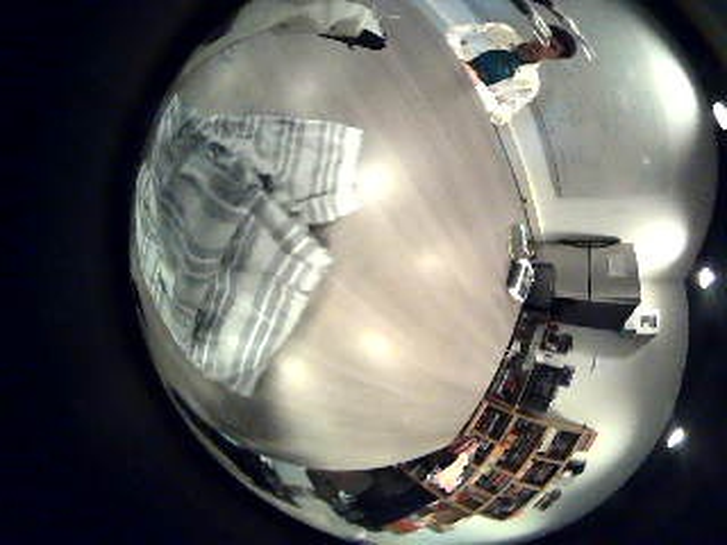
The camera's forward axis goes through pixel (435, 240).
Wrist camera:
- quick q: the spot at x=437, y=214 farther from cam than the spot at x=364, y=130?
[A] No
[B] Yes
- B
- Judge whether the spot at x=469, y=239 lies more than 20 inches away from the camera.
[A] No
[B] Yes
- A
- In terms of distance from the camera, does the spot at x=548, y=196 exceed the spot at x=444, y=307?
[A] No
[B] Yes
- B
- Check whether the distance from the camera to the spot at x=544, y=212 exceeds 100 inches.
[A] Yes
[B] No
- B
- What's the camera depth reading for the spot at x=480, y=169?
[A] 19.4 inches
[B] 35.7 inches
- A
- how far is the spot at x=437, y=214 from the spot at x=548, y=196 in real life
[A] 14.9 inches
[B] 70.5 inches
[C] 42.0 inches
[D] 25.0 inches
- B
